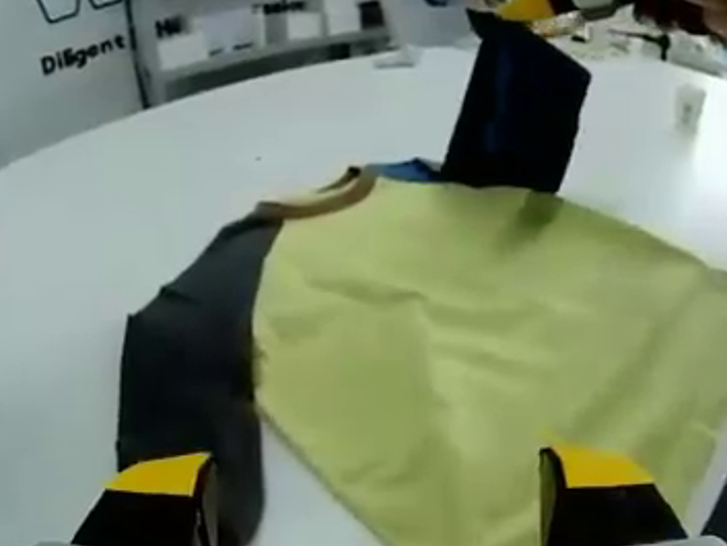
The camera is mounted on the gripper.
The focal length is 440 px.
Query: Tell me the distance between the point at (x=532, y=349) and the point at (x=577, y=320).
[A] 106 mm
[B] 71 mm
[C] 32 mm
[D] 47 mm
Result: D
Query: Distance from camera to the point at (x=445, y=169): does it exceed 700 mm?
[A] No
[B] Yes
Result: A
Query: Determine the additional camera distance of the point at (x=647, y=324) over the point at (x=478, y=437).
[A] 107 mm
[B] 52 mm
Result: B
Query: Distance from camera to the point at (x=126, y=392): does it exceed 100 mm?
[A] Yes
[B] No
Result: A
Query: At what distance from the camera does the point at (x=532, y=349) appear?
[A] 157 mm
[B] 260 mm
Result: B
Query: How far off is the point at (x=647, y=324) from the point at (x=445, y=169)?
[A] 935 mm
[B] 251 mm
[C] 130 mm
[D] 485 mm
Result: B
